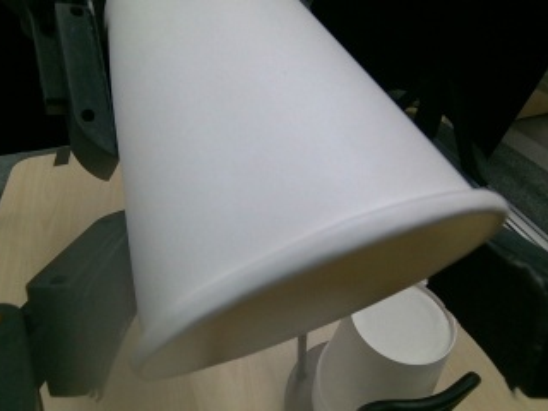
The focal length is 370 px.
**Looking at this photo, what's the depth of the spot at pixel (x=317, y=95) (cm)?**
7.1 cm.

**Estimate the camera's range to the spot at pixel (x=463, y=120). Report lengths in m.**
1.424 m.

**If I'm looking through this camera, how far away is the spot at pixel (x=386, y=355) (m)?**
0.184 m.

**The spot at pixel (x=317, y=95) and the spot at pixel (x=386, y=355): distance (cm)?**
15.4 cm.

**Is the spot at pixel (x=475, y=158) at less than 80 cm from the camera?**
No.

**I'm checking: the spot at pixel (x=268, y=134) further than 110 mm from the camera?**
No.

